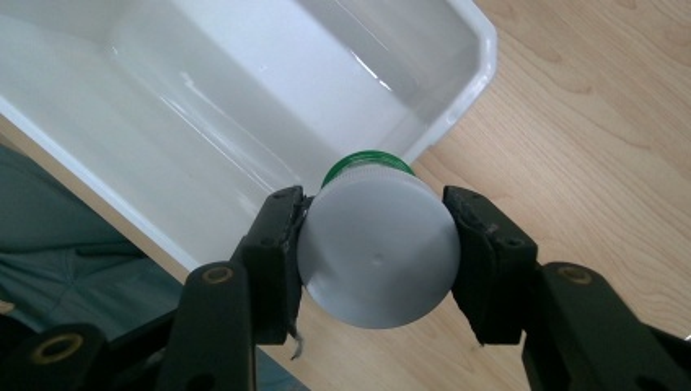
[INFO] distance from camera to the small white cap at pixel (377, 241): 8 cm
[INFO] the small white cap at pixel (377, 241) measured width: 4 cm
